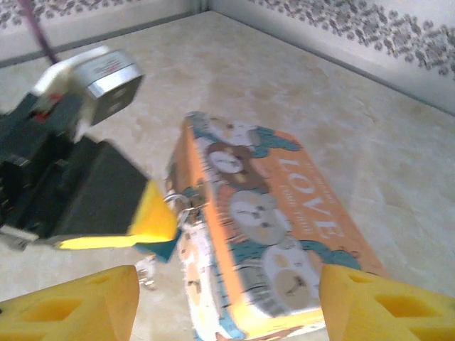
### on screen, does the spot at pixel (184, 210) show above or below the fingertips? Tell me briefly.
In the photo, the spot at pixel (184, 210) is above the fingertips.

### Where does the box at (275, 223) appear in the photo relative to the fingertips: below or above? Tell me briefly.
The box at (275, 223) appears above the fingertips in the photo.

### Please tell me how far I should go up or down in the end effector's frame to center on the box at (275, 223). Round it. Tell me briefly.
It's 4 centimetres down.

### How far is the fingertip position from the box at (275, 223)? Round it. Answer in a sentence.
The box at (275, 223) is located 10 centimetres from the end effector's fingertips.

